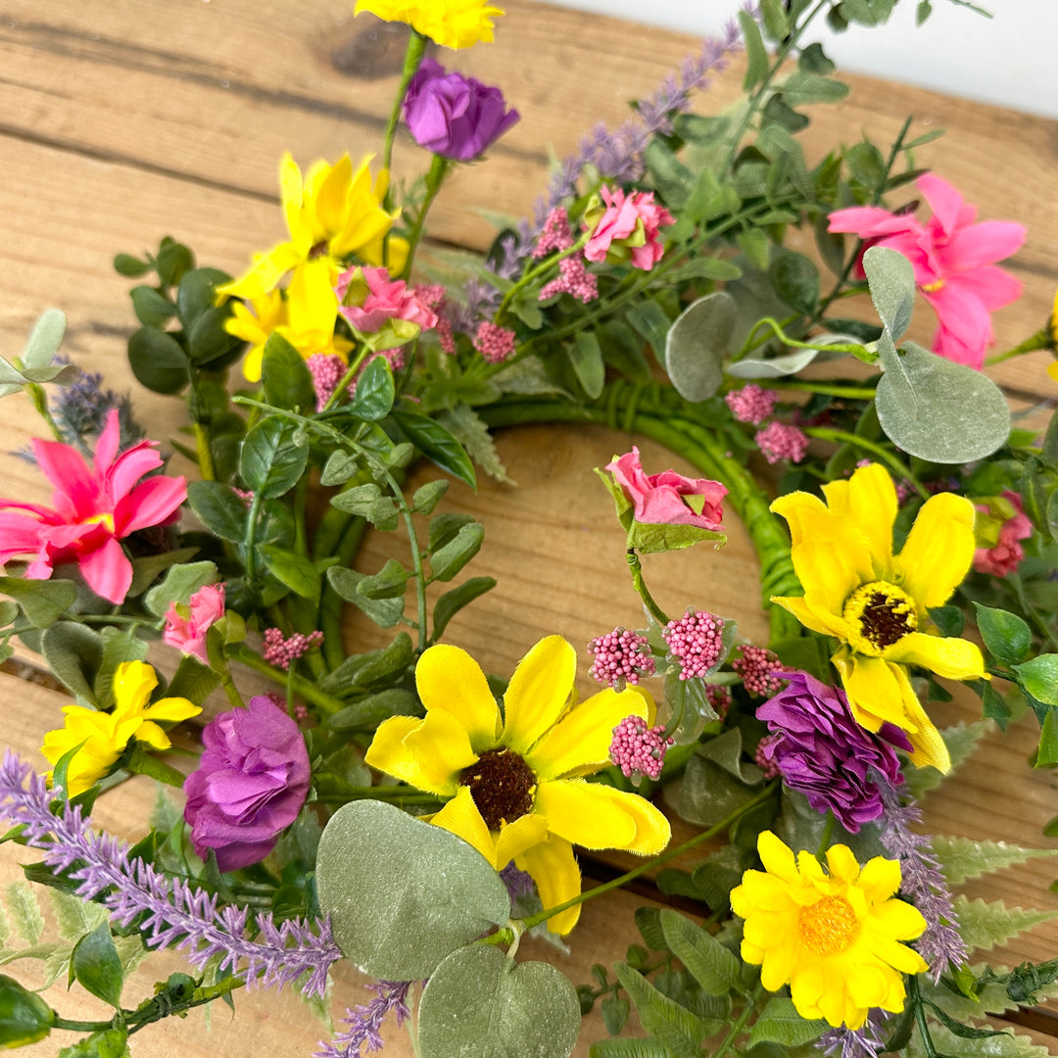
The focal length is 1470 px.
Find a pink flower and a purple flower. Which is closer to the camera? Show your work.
Pink flower: at (948, 264), depth ≈ 41.8 cm
Purple flower: at (246, 784), depth ≈ 34.0 cm
Compare the depths: 34.0 < 41.8
Answer: purple flower
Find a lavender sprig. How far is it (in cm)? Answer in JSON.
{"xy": [924, 885], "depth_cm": 35.2}
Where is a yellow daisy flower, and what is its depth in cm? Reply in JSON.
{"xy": [882, 595], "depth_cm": 36.5}
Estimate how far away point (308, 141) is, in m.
0.518
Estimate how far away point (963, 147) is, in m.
0.517
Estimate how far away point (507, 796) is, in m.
0.356
